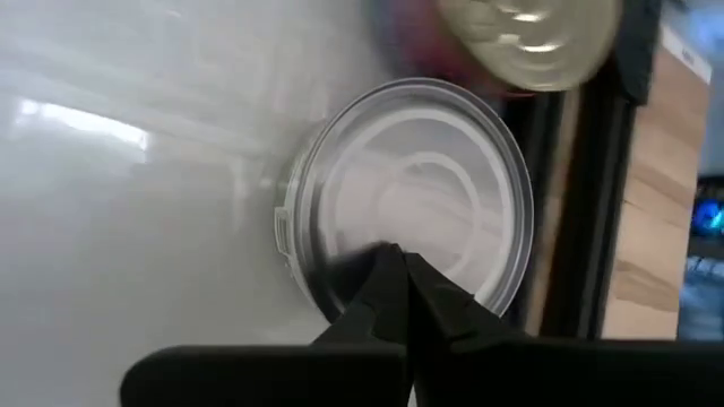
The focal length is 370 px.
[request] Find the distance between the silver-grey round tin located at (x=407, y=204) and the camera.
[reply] ~10.9 cm
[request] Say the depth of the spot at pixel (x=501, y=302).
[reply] ~11.4 cm
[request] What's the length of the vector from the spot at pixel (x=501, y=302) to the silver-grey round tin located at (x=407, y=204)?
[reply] ~4.3 cm
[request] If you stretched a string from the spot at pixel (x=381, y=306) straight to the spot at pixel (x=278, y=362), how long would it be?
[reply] ~3.9 cm
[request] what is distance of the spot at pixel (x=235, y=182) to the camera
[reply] ~11.5 cm
